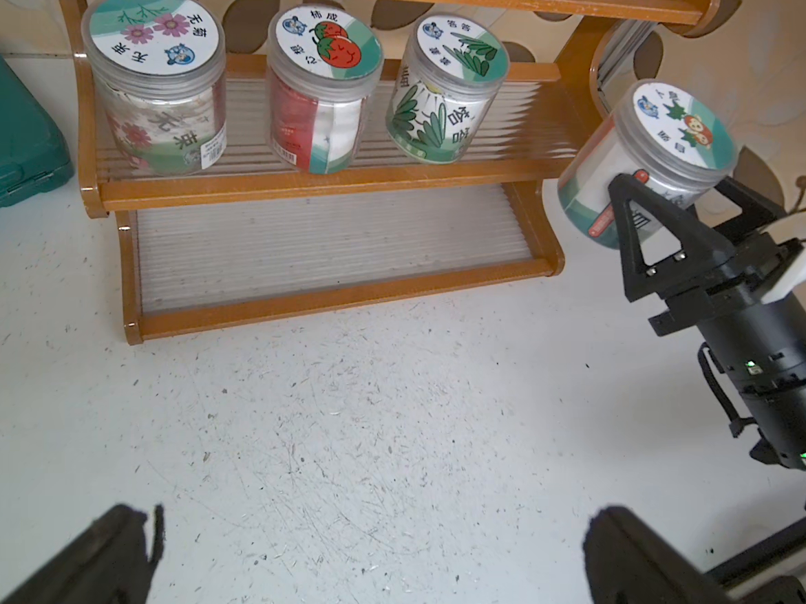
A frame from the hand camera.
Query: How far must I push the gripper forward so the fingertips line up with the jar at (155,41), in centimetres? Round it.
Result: 25
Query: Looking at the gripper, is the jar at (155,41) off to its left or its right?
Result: left
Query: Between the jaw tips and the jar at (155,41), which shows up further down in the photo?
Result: the jaw tips
